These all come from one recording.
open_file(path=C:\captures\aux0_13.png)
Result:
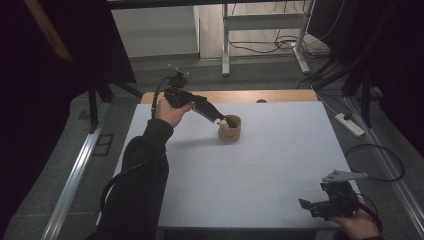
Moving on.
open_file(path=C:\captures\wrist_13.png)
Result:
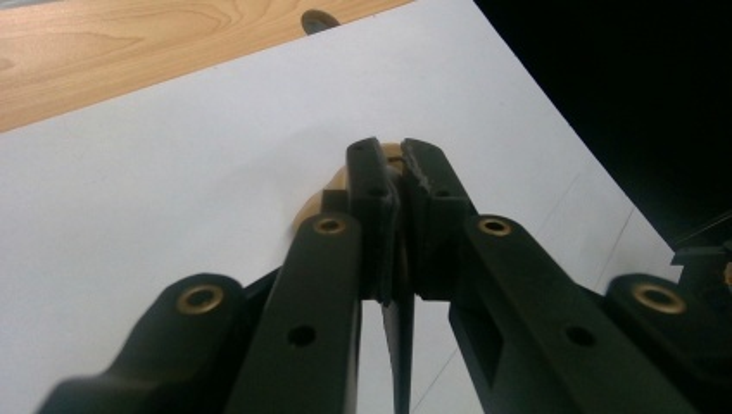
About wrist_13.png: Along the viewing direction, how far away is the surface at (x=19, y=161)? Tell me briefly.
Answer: Close to 8.4 inches.
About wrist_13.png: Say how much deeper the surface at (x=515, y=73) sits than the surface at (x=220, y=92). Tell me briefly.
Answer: 8.6 inches more distance.
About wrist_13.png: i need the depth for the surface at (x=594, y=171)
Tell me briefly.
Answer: Estimated at 20.1 inches.
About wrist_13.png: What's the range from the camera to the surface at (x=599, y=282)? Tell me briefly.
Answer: 16.7 inches or so.
